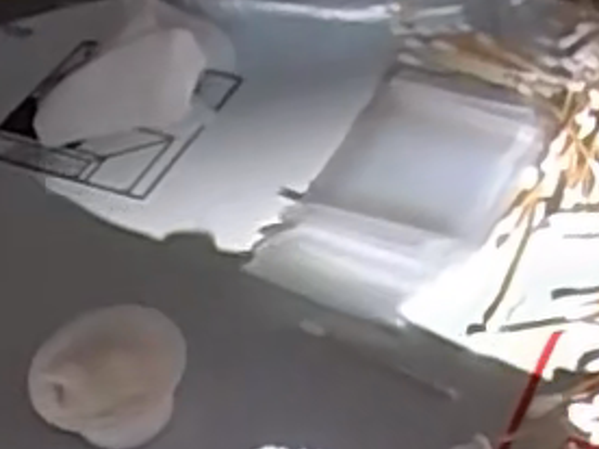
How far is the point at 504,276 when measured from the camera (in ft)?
1.608

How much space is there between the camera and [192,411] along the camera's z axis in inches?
18.35

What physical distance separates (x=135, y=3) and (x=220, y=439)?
23.6cm

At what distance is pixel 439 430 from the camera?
0.444 metres

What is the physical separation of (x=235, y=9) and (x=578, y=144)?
0.190 m

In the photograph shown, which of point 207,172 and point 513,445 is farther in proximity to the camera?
point 207,172

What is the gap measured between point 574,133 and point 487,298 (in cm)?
9.4

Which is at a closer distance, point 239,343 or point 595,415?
point 595,415

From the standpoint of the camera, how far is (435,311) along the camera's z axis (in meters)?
0.480

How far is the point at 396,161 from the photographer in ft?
1.742

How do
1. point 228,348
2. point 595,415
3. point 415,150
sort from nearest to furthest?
point 595,415
point 228,348
point 415,150

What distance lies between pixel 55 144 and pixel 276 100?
0.339 ft

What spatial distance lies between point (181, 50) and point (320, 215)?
0.102 metres

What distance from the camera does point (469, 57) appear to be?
1.921 ft

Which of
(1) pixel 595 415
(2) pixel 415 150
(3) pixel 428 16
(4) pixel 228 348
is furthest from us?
(3) pixel 428 16

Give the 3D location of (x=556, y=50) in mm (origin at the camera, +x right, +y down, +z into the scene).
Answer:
(122, -83, 573)

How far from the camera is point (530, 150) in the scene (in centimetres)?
52.3

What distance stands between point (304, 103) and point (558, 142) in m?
0.126

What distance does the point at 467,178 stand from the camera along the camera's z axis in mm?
520

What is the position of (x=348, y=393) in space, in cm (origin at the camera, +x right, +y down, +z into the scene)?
(1.9, 6.3, 46.1)

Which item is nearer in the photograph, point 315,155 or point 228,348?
point 228,348

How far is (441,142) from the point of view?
535mm

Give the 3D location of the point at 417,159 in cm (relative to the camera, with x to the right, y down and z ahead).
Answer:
(5.2, -2.8, 53.1)
